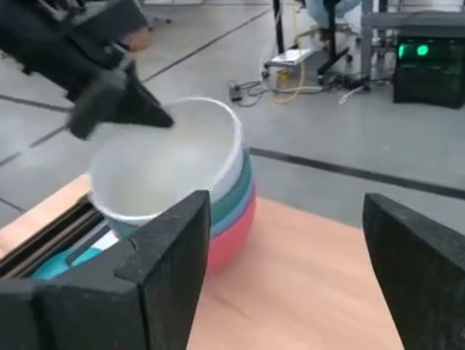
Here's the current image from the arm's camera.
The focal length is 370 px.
Should the end effector go left or right so it's aligned with the white bowl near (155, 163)?
left
Along the gripper's forward direction, how far do the fingertips have left to the white bowl (mm)? Number only.
274
